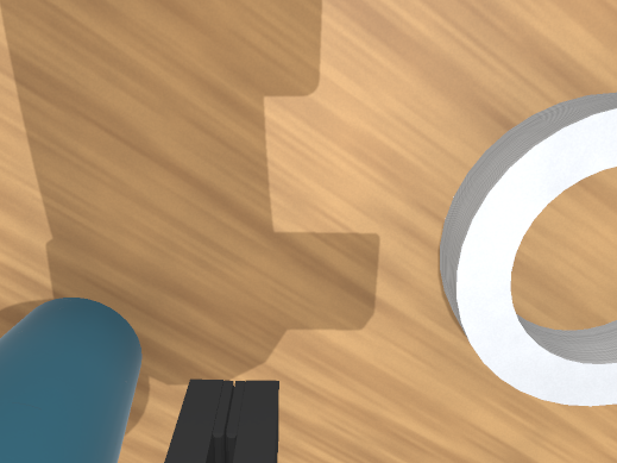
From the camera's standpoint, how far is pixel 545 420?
252 mm

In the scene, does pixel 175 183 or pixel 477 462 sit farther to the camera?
pixel 477 462

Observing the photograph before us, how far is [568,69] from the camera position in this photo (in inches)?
7.80

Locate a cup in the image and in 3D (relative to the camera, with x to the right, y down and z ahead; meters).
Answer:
(33, 421), at (-0.073, 0.051, 0.152)

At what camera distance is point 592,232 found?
0.22 meters

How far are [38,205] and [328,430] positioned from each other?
0.15 meters

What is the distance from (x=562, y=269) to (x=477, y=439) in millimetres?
86

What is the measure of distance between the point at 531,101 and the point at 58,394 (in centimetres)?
18.0

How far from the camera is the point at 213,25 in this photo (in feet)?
0.62

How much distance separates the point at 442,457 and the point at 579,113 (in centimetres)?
15.8

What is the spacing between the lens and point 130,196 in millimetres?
210

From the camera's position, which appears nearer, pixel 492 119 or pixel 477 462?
pixel 492 119

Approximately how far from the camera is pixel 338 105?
200mm

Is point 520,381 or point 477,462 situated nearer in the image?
point 520,381

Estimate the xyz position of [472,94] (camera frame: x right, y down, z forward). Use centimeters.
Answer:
(5.7, -4.7, 20.0)

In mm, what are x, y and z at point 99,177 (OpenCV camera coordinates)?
(-75, -19, 207)

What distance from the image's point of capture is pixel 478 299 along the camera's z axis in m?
0.20

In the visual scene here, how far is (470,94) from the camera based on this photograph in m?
0.20
